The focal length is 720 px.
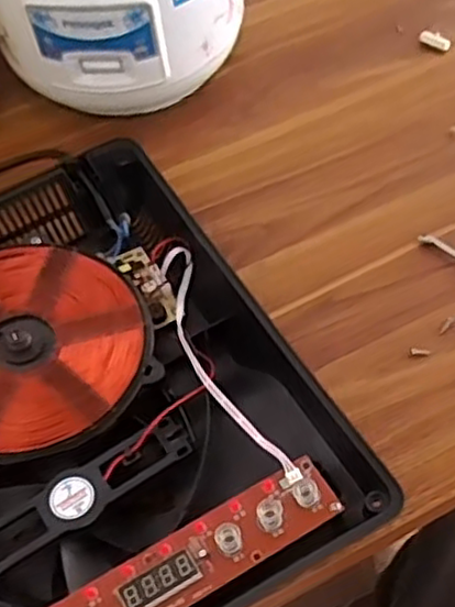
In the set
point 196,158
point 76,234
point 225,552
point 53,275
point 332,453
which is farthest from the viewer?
point 196,158

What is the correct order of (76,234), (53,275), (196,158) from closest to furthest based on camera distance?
(53,275) < (76,234) < (196,158)

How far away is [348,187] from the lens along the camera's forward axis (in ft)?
1.94

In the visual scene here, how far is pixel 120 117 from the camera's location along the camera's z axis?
65.6 centimetres

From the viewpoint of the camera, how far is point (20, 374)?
0.45 metres

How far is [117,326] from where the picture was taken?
47.0 centimetres

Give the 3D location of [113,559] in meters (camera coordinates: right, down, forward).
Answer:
(-0.064, 0.144, 0.391)

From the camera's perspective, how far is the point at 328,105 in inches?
25.68

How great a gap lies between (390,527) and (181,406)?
0.487ft

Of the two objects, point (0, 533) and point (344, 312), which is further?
point (344, 312)

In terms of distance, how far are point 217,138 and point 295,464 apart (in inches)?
13.12

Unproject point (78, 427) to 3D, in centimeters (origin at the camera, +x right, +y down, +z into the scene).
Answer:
(-8.7, 7.3, 41.9)

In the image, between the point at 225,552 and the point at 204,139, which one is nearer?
the point at 225,552

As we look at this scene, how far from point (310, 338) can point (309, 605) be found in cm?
71.7

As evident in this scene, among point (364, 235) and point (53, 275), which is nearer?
point (53, 275)

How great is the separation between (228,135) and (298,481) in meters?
0.35

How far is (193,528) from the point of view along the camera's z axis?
378 mm

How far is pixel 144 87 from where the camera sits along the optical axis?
2.011ft

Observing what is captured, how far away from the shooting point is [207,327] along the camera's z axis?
492mm

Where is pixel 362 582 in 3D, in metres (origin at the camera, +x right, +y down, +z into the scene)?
(0.213, 0.442, 1.072)

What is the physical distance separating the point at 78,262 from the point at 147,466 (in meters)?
0.16

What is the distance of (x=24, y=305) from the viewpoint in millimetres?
479

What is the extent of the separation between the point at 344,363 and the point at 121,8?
0.971 feet
